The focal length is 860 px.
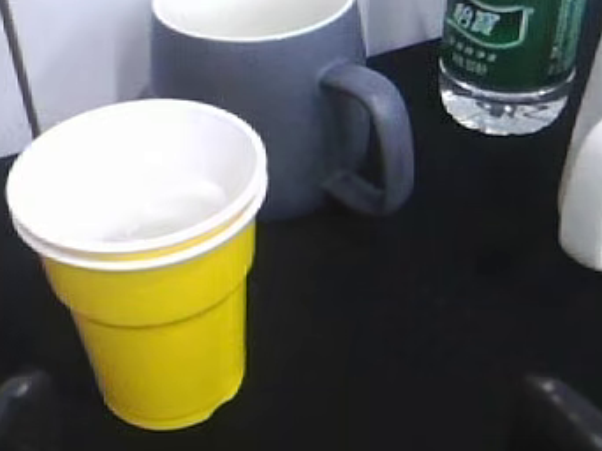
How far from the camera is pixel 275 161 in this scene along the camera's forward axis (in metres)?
0.33

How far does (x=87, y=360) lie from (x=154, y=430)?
4.0 centimetres

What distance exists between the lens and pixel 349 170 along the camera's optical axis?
34.3 cm

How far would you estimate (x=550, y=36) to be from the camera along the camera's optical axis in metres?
0.37

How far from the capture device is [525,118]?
1.272ft

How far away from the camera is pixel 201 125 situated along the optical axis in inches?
10.45

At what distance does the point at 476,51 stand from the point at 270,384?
0.18 meters

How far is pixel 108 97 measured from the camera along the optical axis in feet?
1.34

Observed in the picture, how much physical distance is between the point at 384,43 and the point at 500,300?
19.8 cm

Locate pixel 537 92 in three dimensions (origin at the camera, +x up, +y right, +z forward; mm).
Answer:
(58, 102, 382)

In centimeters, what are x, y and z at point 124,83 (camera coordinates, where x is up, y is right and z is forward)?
(6.8, -8.5, 40.9)

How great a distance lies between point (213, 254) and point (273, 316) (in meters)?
0.08

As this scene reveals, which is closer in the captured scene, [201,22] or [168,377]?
[168,377]

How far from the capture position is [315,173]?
13.35 inches

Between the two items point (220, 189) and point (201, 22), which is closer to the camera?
point (220, 189)

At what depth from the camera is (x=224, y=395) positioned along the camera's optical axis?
0.907 feet

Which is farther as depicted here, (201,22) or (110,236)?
(201,22)

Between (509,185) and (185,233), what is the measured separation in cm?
18.1

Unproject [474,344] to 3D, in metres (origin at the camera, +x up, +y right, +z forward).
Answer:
(-0.040, 0.058, 0.295)

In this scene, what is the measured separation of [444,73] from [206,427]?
0.21 metres

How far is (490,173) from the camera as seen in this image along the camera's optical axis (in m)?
0.37
